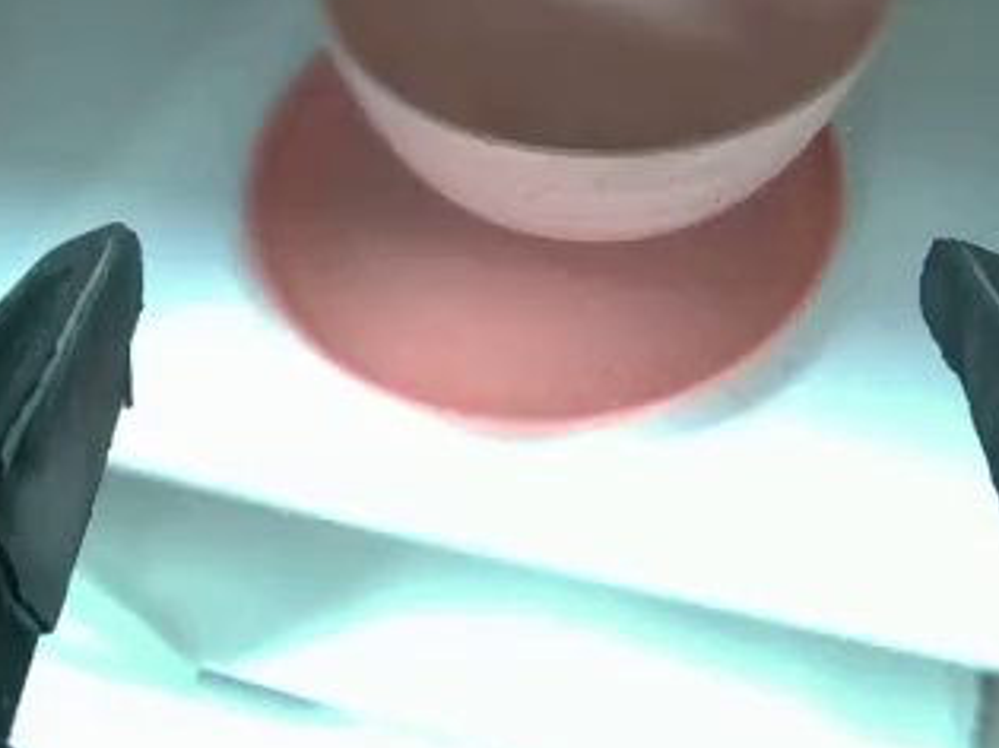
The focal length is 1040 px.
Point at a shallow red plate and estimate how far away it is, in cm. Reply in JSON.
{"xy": [524, 334], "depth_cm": 31.1}
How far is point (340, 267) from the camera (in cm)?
32.9
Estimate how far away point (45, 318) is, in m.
0.105
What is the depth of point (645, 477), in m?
0.298
